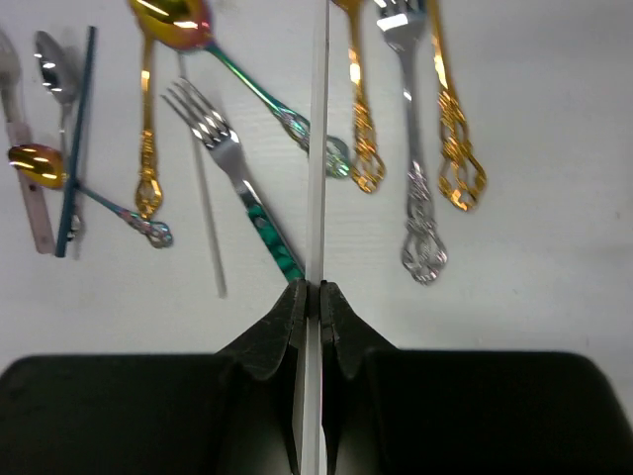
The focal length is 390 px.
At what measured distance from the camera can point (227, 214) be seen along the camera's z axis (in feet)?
0.90

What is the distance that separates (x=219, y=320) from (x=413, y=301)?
0.460 ft

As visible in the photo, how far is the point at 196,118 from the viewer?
27.8 cm

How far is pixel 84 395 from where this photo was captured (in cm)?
3.2

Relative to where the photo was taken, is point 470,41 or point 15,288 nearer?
point 470,41

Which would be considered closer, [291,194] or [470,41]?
[470,41]

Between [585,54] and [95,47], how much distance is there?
0.33 meters

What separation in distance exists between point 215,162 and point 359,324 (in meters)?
0.21

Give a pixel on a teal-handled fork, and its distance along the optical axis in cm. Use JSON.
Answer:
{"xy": [236, 168], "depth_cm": 27.0}

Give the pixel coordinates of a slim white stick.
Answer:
(317, 148)

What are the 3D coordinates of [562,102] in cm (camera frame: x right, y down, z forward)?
(13.1, -7.0, 20.2)

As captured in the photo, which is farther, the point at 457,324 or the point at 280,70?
the point at 280,70

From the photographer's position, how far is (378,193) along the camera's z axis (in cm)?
23.9

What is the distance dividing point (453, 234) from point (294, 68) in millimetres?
144

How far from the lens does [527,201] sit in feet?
0.69

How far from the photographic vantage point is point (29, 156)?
12.36 inches

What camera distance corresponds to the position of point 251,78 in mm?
261

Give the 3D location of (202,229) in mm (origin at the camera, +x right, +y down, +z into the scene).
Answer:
(-81, -5, 284)

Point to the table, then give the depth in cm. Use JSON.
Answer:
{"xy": [554, 257], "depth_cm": 20.9}

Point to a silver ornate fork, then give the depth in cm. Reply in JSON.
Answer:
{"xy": [413, 148], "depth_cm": 22.9}

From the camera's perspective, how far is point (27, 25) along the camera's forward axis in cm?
32.9
